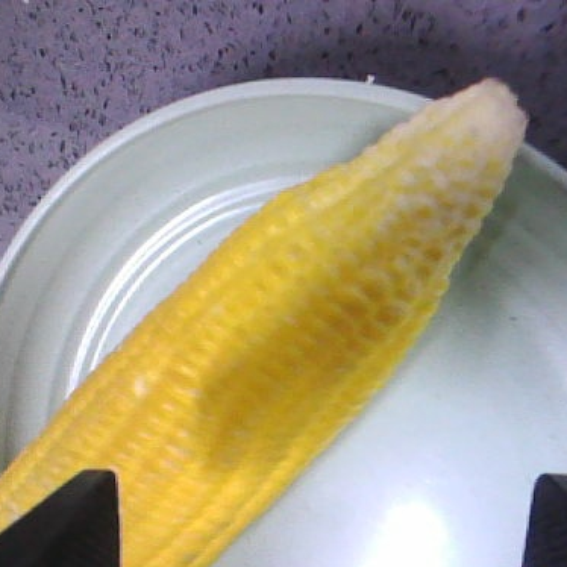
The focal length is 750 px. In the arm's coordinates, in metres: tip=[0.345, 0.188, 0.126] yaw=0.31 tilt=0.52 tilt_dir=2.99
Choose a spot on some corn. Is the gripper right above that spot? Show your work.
Corn: at (240, 378)
Going straight down, the gripper lands at: (422, 448)
Gap right in the picture ≈ -0.021 m
Gap up in the picture ≈ 0.020 m
Picture right, in the arm's axes = (cos(yaw), sin(yaw)) = (cos(0.31), sin(0.31)) = (0.952, 0.305)
Picture up, in the arm's axes = (-sin(yaw), cos(yaw)) = (-0.305, 0.952)
Move = gap right × picture right + gap up × picture up = -0.021 × (0.952, 0.305) + 0.020 × (-0.305, 0.952) = (-0.026, 0.013) m
Target = tip + move = (0.345, 0.188) + (-0.026, 0.013) = (0.319, 0.201) m
Distance to move = √((-0.026)² + 0.013²) = 0.029 m
Lined up (within 0.02 m)? 0.029 ≥ 0.02, so no
